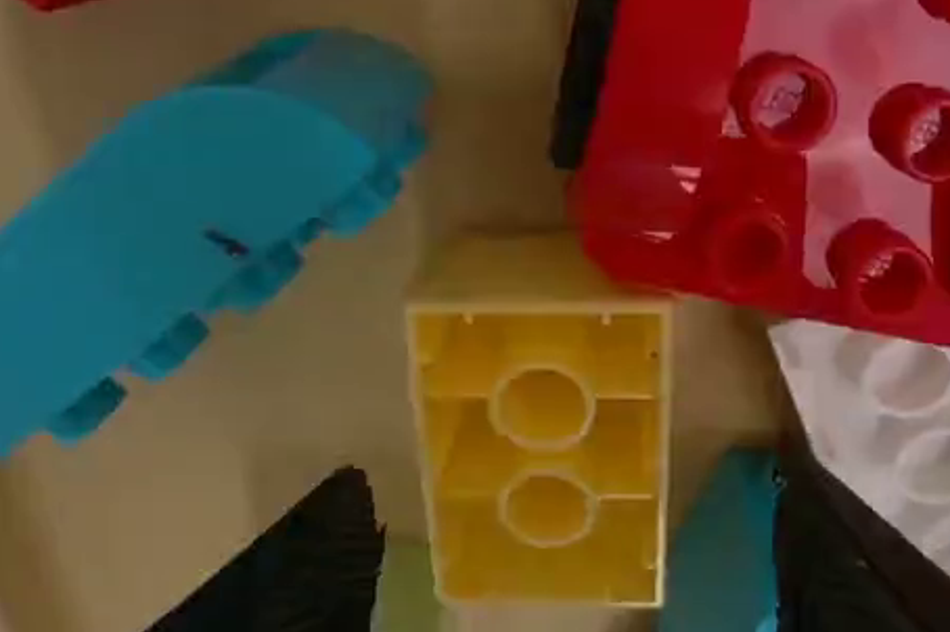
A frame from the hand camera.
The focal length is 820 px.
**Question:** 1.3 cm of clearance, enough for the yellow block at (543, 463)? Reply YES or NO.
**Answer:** NO

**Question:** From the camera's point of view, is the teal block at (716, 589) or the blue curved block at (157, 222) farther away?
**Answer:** The teal block sits farther back.

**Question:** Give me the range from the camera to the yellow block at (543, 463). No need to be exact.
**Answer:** Close to 11 cm.

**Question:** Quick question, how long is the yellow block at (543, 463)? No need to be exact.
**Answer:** 5 cm end to end.

